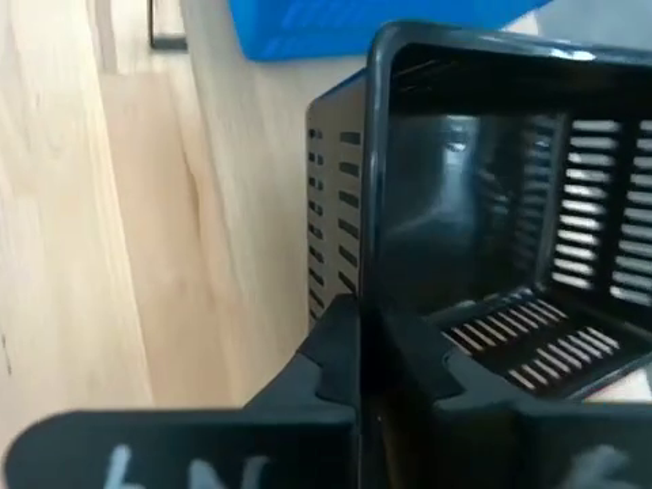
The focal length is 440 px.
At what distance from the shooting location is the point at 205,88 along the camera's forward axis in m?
0.19

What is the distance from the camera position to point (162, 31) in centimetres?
33.9

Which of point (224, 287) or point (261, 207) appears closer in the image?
point (261, 207)

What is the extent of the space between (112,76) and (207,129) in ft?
0.61

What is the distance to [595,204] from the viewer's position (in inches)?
7.55

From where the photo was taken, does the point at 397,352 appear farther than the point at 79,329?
No

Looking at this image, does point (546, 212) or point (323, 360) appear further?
point (546, 212)

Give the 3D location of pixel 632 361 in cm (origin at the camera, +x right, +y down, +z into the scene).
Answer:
(11.3, 4.3, 16.3)

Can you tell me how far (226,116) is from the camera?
0.19 metres

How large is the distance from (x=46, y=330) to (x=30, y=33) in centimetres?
20.8

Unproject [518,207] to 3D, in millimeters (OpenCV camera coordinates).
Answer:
(86, -17, 197)

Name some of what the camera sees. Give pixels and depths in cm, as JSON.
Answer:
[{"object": "black basket", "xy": [538, 204], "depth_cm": 20.0}]

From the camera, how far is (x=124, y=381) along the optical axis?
27.8 centimetres

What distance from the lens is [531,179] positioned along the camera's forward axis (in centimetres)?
19.7

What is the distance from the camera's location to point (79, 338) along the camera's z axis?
27.5 cm

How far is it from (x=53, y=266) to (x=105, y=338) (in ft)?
0.19

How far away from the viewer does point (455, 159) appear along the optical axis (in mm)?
181

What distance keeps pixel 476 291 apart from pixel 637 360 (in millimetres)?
63
